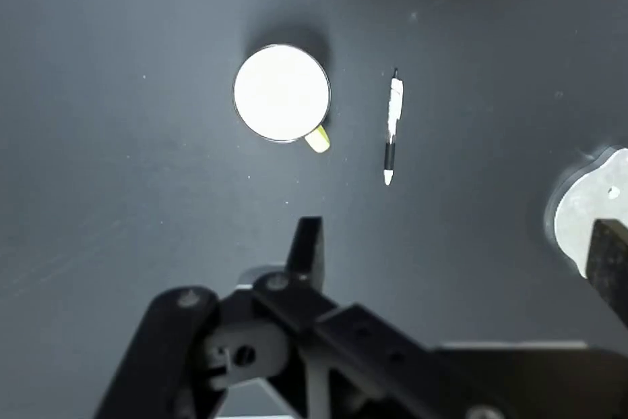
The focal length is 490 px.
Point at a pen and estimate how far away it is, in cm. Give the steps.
Position in the image: (395, 102)
Edges: (386, 185), (398, 77)
Size in the image = √((398 - 386)² + (185 - 77)²) = 109 px
Physical size ≈ 13.4 cm
Distance = focal length × physical size / size in the image = 490 × 13.4 / 109 = 60.2 cm
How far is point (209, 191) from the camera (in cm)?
59.7
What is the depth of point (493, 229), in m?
0.67
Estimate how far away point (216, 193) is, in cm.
59.9
